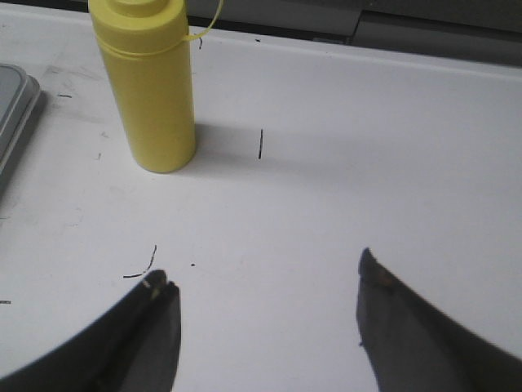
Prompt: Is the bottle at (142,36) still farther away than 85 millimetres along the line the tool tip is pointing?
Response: Yes.

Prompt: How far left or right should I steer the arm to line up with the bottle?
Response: Left 77 millimetres.

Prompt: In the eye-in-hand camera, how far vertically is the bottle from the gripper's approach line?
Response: Up 70 millimetres.

